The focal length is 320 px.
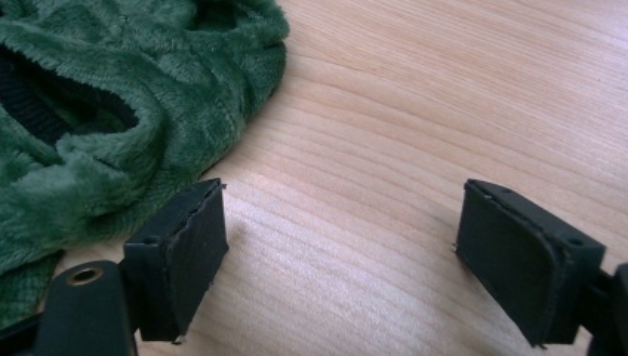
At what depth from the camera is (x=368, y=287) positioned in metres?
0.09

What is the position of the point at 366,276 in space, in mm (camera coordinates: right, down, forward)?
(16, 29, 96)

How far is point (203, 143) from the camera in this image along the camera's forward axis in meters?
0.11

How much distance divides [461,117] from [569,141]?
0.04 metres

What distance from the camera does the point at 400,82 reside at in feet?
0.45

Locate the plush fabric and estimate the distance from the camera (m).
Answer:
(111, 111), 0.105 m

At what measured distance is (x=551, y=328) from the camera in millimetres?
61

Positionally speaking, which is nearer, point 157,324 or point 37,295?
point 157,324

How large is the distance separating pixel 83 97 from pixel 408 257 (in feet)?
0.38

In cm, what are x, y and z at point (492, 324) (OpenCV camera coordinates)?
(5.0, 4.0, 8.9)

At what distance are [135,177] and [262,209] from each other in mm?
40

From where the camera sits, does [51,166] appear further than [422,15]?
No

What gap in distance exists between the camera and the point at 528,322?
0.214 feet

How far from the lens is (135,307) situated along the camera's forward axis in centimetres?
6.1

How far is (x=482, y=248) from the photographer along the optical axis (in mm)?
79

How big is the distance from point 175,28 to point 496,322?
14.3 cm

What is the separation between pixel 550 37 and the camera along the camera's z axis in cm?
15.0

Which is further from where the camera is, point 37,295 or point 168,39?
point 168,39
